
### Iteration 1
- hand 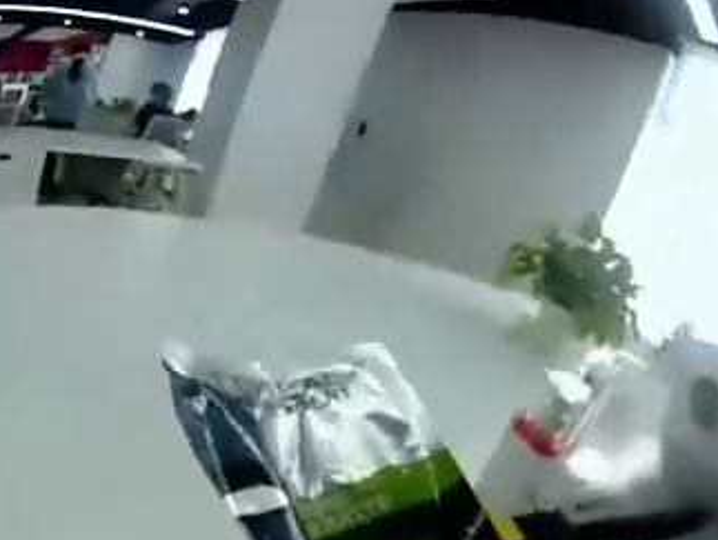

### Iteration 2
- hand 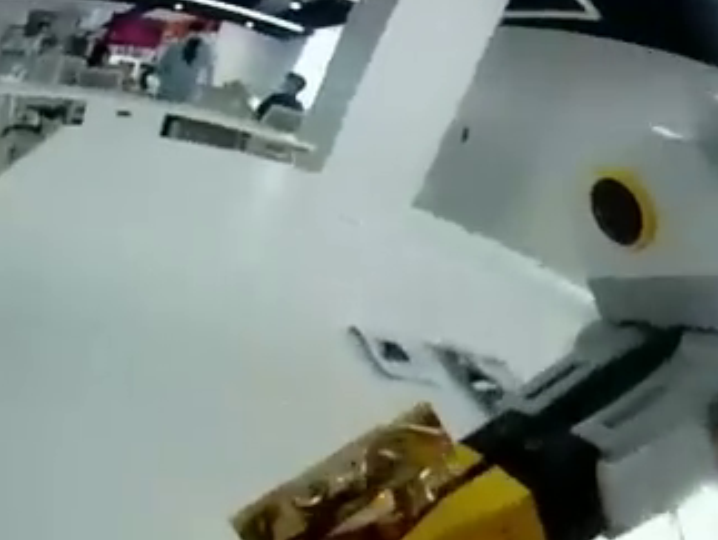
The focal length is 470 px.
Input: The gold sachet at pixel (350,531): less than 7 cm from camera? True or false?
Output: False.
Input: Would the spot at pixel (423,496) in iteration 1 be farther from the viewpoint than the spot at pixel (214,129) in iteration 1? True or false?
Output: False.
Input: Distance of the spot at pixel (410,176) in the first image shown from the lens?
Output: That's 311 cm.
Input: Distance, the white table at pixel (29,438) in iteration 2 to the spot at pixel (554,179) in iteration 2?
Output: Best guess: 310 cm.
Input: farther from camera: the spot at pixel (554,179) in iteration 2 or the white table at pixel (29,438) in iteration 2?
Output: That's the spot at pixel (554,179) in iteration 2.
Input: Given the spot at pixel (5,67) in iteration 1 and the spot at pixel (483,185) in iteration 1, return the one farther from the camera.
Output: That's the spot at pixel (5,67) in iteration 1.
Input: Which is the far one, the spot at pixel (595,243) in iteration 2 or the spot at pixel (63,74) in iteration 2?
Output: That's the spot at pixel (63,74) in iteration 2.
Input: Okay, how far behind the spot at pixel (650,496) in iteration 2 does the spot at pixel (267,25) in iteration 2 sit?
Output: About 501 cm further away.
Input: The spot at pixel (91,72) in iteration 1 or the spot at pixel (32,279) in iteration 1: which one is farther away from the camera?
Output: The spot at pixel (91,72) in iteration 1 lies farther out.
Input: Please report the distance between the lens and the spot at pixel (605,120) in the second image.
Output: That's 258 cm.
